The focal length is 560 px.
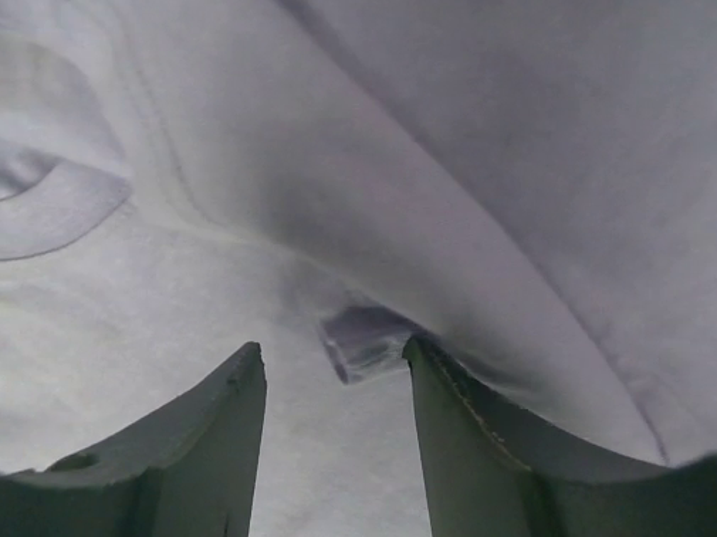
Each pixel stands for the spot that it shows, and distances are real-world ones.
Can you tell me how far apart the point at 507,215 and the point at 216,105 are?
83 millimetres

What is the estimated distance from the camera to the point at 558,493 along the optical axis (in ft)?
0.16

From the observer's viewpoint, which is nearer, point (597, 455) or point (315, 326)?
point (597, 455)

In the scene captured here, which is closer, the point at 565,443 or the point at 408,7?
the point at 565,443

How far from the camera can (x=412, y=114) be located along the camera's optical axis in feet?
0.48

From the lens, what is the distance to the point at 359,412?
0.18m

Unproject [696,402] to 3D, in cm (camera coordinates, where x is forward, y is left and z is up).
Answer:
(15.2, -9.2, -3.7)

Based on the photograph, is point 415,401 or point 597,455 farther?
point 415,401

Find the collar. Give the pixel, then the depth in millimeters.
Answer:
(2, 229), 185 millimeters

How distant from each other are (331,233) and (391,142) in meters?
0.03

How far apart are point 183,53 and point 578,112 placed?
10.3 centimetres

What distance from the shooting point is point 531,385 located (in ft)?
0.51

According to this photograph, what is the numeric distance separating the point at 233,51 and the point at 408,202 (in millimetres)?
61

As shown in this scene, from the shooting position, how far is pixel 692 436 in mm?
155

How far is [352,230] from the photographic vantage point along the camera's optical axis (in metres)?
0.15

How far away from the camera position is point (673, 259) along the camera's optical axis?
0.14 metres

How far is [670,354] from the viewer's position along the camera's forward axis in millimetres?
149

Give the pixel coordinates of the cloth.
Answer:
(334,365)

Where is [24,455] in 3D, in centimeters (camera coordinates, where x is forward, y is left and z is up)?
(21.6, 13.5, -7.5)
